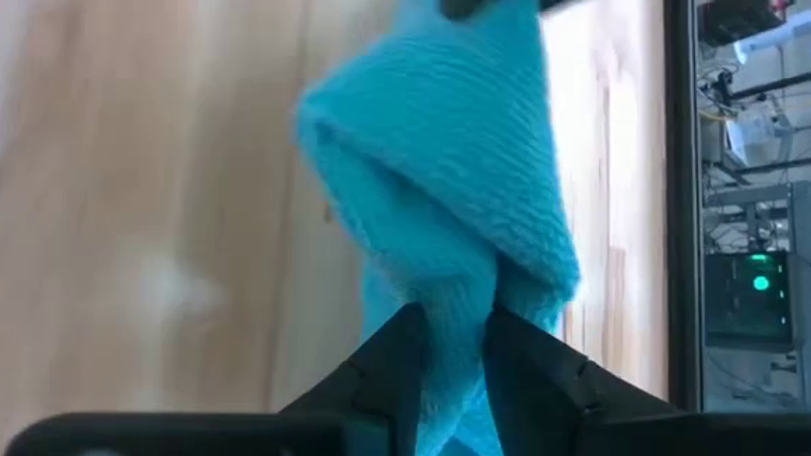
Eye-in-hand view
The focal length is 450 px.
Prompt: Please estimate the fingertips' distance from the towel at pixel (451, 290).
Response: About 2.0 cm.

